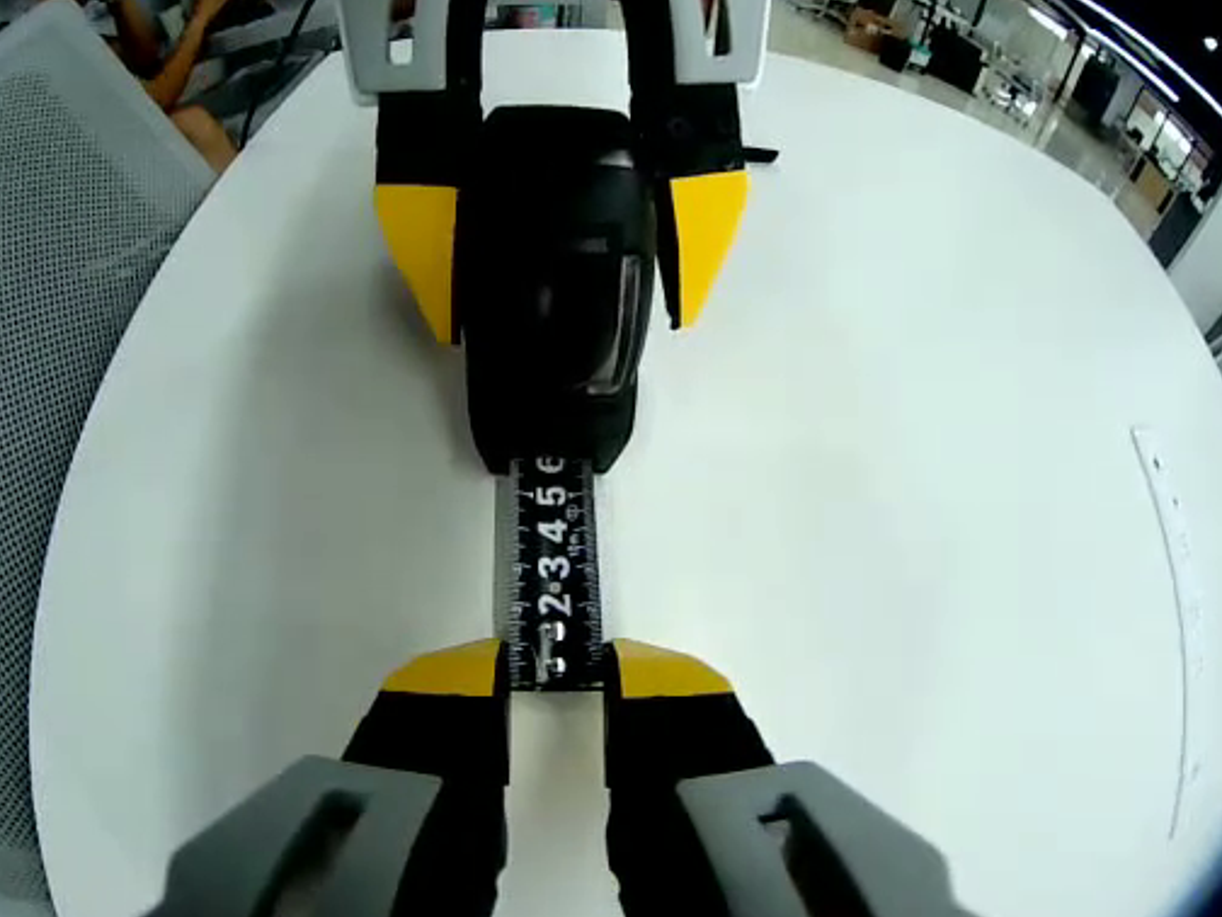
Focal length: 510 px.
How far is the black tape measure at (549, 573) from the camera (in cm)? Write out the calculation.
Actual span ≈ 2.2 cm
Edge pixels: (510, 573), (597, 573)
Span in pixels = 597 − 510 = 87 px
Depth = focal length × actual span / span in pixels = 510 × 2.2 / 87 = 12.9 cm
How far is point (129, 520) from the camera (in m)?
0.131
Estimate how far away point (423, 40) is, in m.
0.089
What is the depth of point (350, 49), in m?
0.089
